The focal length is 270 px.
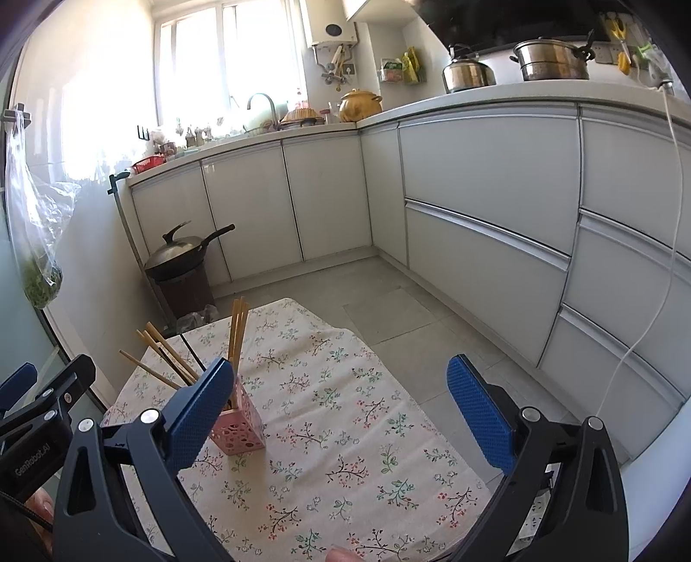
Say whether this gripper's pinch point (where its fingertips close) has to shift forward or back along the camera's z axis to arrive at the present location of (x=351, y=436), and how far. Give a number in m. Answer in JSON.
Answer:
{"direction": "forward", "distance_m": 0.217}

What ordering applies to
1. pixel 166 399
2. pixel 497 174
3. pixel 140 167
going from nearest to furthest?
1. pixel 166 399
2. pixel 497 174
3. pixel 140 167

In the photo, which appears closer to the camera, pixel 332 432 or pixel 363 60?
pixel 332 432

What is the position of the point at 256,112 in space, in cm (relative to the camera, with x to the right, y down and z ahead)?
(-51.6, -105.6, 131.1)

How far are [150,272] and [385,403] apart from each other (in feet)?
3.312

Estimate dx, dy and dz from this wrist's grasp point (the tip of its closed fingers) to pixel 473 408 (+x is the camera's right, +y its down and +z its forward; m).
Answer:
(0.050, 0.010, -0.044)

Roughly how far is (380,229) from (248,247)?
0.689m

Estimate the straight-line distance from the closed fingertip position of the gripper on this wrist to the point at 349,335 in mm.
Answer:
445

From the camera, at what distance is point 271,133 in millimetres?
1086

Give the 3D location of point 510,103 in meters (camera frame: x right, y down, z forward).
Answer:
(0.389, -0.419, 0.409)

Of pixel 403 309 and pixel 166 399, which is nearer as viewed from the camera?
pixel 166 399

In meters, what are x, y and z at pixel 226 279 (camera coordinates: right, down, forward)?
(-0.609, -0.035, 1.331)

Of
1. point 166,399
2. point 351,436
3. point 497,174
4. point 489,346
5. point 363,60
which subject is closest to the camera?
point 351,436

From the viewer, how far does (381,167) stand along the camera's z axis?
1136 millimetres

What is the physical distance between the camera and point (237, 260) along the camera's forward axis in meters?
1.310

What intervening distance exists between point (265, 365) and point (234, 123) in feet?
5.554

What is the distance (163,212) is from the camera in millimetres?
1063

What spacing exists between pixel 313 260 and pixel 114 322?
105.0 centimetres

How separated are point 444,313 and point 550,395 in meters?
0.541

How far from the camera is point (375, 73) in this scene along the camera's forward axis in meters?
1.289

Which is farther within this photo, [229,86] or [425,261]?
[229,86]

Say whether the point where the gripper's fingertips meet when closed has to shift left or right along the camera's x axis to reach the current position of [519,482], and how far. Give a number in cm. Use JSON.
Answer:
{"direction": "right", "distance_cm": 4.2}

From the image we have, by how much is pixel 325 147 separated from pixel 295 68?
3.003 ft

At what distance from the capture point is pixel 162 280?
3.098ft

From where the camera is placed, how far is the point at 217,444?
0.309 meters

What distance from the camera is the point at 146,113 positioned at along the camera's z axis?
1105 mm

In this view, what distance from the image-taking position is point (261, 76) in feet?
4.536
